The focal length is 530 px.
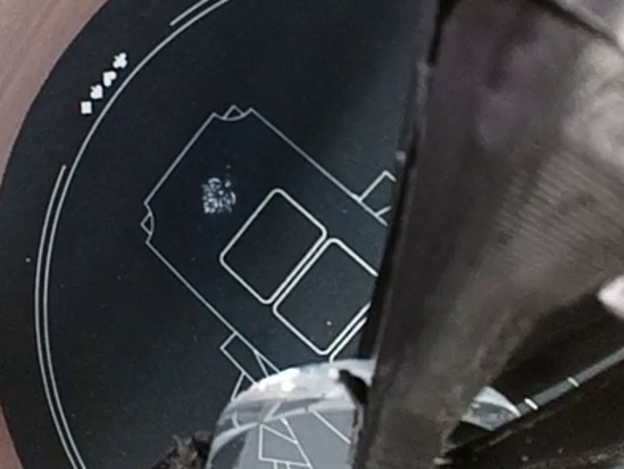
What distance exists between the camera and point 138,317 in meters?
0.27

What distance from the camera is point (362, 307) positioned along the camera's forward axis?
0.24 meters

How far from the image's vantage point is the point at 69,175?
27.9cm

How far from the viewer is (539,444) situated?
6.7 cm

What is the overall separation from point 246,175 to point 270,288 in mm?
55

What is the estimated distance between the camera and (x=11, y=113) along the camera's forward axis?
295 mm

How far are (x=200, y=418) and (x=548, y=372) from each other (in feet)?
0.71

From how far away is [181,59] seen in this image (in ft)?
0.87

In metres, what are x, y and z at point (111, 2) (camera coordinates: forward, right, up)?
(0.277, -0.120, 0.132)

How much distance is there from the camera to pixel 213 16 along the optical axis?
0.26 metres

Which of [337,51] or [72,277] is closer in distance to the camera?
[337,51]

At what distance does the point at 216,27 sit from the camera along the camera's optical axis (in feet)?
0.86

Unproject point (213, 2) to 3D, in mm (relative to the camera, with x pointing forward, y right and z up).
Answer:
(262, -54, 122)

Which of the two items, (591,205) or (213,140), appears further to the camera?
(213,140)

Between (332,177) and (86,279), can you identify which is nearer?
(332,177)

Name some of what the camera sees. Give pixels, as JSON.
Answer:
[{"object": "clear disc", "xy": [296, 463]}]

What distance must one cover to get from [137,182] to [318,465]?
21.0cm

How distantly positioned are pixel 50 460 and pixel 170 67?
240 millimetres
